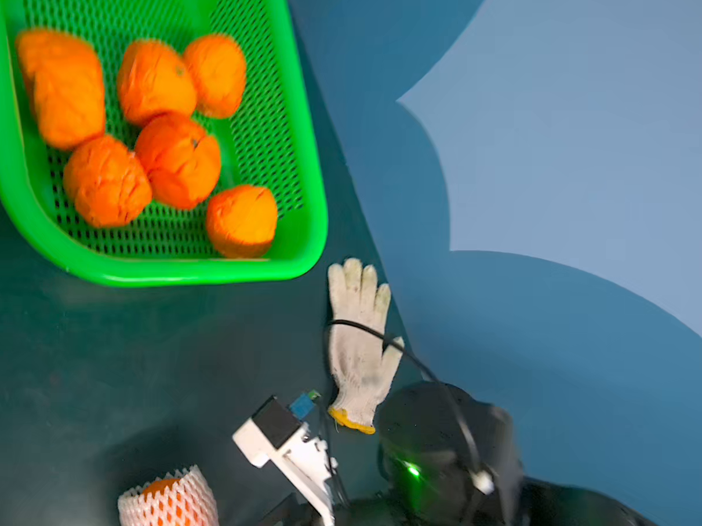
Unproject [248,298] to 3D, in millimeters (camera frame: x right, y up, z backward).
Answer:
(-110, -36, -397)

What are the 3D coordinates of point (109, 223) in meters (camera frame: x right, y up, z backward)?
(-0.181, 0.029, -0.266)

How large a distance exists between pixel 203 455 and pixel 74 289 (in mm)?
174

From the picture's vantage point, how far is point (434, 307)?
2.057 feet

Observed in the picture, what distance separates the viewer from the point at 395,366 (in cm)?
54.8

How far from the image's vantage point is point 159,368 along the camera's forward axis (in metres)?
0.305

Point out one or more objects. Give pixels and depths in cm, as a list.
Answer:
- orange (161,488): 23.8 cm

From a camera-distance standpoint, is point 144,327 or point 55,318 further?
point 144,327

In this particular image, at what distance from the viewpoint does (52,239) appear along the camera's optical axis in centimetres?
19.1

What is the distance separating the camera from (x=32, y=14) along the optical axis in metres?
0.293

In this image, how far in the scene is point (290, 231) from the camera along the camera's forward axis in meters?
0.370

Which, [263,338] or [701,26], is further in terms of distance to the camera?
[701,26]

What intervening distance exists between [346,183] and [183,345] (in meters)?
0.338

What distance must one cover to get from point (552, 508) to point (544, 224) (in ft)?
1.270

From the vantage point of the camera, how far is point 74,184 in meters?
0.247

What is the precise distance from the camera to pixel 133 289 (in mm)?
305

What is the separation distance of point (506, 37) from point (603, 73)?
0.346ft

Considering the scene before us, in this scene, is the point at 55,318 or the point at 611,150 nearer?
the point at 55,318
